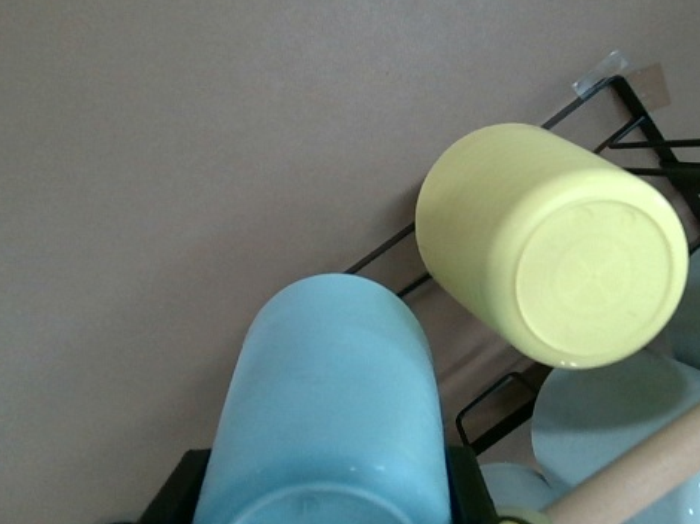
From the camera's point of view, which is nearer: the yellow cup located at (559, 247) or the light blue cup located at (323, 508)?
The light blue cup is closer to the camera.

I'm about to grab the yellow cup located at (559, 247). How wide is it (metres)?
Just about 0.057 m.

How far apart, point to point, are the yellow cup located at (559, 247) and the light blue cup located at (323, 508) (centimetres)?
Straight line: 9.0 cm.

